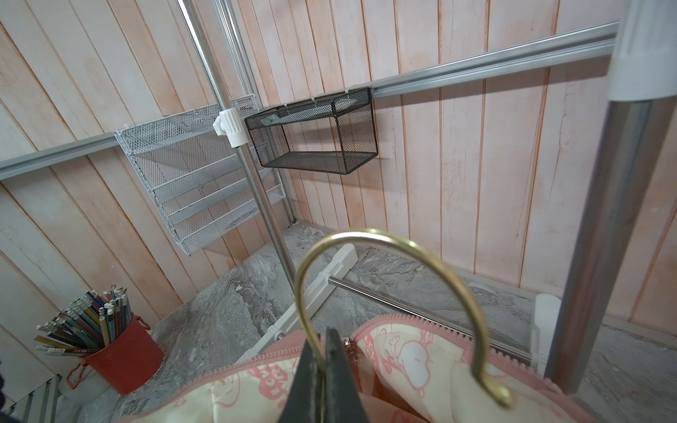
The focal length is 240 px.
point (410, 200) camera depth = 555mm
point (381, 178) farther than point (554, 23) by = 275mm
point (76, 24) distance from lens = 502mm
